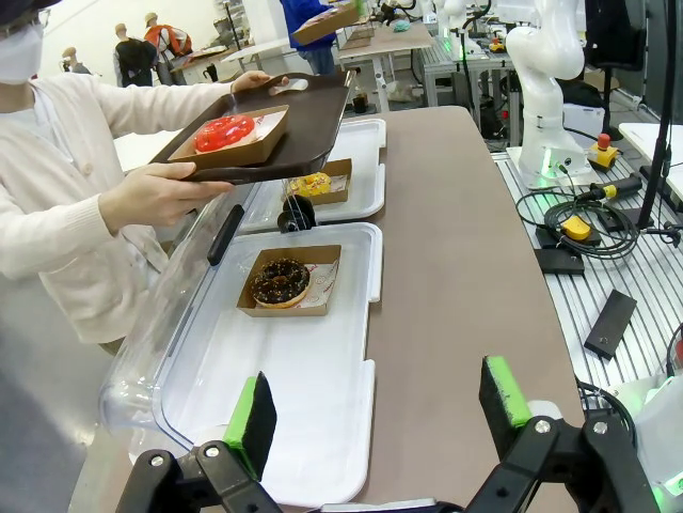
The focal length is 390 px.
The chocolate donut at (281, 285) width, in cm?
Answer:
9.0 cm
